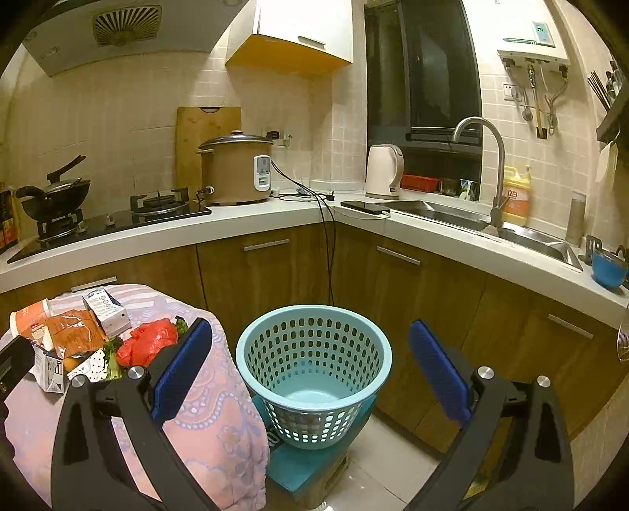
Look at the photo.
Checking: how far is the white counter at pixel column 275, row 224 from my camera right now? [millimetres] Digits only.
677

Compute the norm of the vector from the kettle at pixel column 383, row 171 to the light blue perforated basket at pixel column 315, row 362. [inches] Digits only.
31.5

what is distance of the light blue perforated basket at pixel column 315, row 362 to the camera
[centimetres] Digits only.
55.7

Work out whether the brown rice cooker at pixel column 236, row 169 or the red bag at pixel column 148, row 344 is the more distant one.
brown rice cooker

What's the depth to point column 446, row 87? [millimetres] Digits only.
879

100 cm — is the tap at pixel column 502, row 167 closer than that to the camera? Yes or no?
Yes

